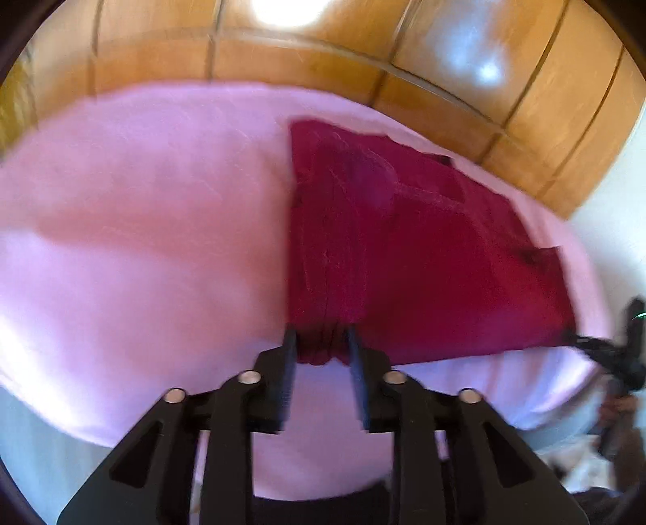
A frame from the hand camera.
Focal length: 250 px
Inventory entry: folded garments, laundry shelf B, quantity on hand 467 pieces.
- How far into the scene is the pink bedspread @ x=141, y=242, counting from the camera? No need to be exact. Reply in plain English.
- Roughly 159 mm.
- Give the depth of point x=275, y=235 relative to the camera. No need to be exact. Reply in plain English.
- Roughly 204 mm.
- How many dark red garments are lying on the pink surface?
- There is one dark red garment.
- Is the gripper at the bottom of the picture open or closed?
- The gripper is open, with a gap between its two fingers.
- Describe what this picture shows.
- A black gripper reaches toward a dark red folded garment lying on a pink cloth-covered surface, with shiny wooden panels behind it and part of another black gripper at the right.
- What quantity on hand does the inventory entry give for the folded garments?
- The entry gives 467 pieces on hand.
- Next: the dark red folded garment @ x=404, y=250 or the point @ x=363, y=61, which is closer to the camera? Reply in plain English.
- Pretty sure it's the dark red folded garment.
